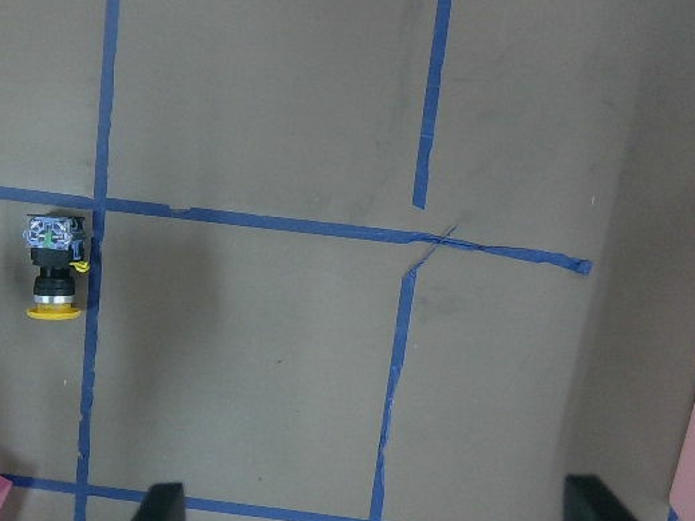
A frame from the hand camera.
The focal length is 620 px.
(1) Measure pixel column 589, row 68 to pixel column 31, row 442, straight line.
Options: 52.1 cm | 125.7 cm | 80.9 cm | 33.5 cm
Solution: 52.1 cm
(2) Compute the depth of pixel column 589, row 68 in camera coordinates.
Options: 23.5 cm | 89.9 cm | 45.9 cm
Solution: 45.9 cm
(3) What's the z-distance of pixel column 484, row 243 from the camera?
Options: 47.4 cm | 442.7 cm | 99.9 cm | 210.2 cm
Solution: 47.4 cm
(4) So how far away from us is pixel column 383, row 82 in this picture?
Options: 22.4 cm | 46.1 cm | 32.1 cm | 66.2 cm
Solution: 46.1 cm
(5) Straight-line distance, pixel column 106, row 166 to pixel column 484, row 243?
Options: 29.3 cm | 16.8 cm | 9.7 cm | 5.5 cm
Solution: 29.3 cm
(6) Quick one: depth of pixel column 106, row 166?
Options: 47.0 cm | 16.6 cm | 27.9 cm
Solution: 47.0 cm
(7) What's the range from the camera to pixel column 656, row 431?
Options: 71.6 cm | 48.9 cm
Solution: 48.9 cm
(8) Judging from the image, how far is pixel column 489, row 168 from pixel column 656, row 431?
Options: 7.4 cm | 4.1 cm | 13.4 cm | 24.3 cm
Solution: 24.3 cm
